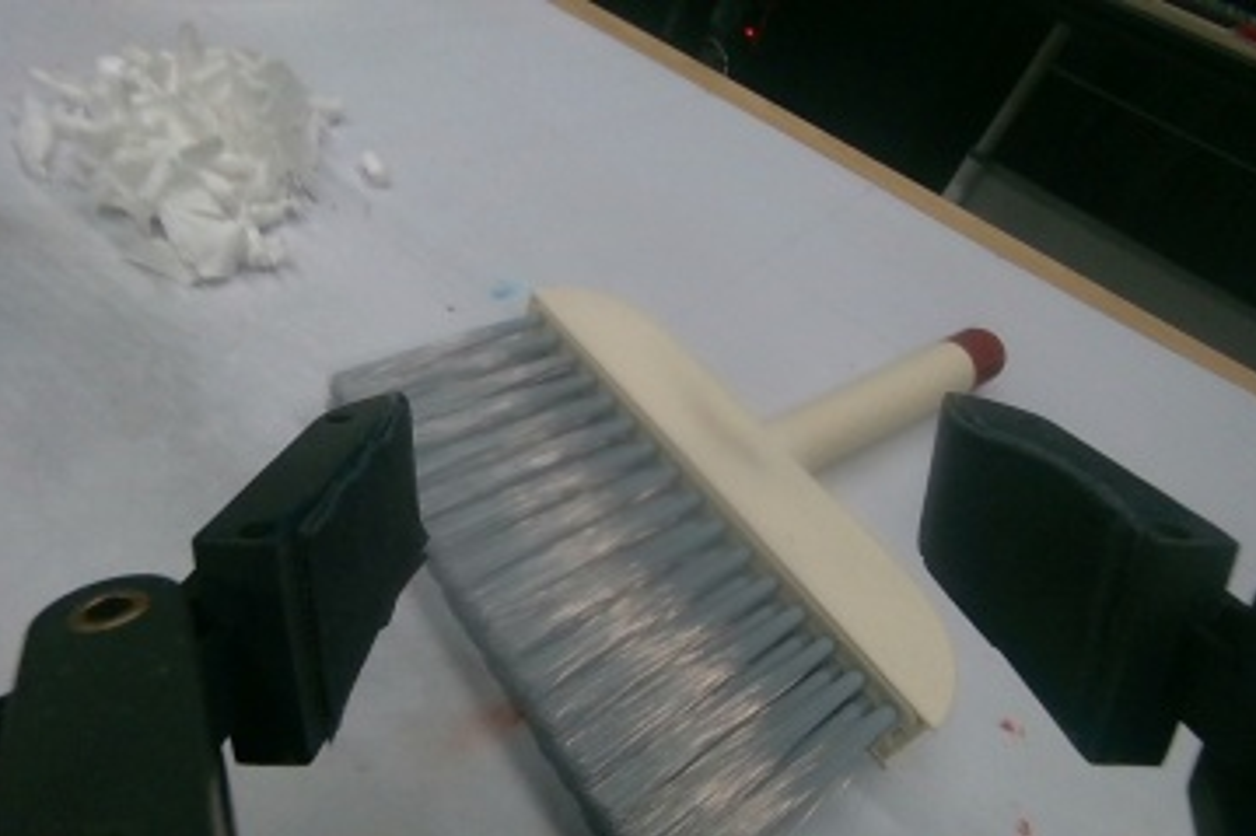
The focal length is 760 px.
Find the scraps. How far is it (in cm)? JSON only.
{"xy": [194, 148], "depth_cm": 27.5}
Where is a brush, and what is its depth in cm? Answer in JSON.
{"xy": [694, 526], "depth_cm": 19.8}
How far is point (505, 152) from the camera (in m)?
0.342
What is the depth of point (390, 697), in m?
0.159
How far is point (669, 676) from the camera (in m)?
0.168
